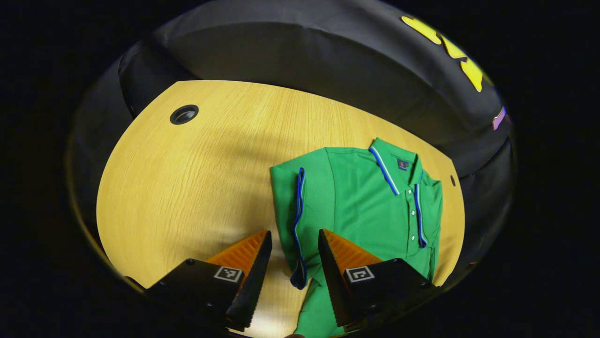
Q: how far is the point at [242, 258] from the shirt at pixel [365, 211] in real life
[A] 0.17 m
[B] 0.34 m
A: A
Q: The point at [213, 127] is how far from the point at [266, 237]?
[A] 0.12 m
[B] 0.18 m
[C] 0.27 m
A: B
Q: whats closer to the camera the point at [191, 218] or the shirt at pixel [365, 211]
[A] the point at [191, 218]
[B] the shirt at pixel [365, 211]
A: A
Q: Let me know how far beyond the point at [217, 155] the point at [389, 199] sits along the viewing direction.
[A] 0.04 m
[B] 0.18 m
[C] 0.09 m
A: A
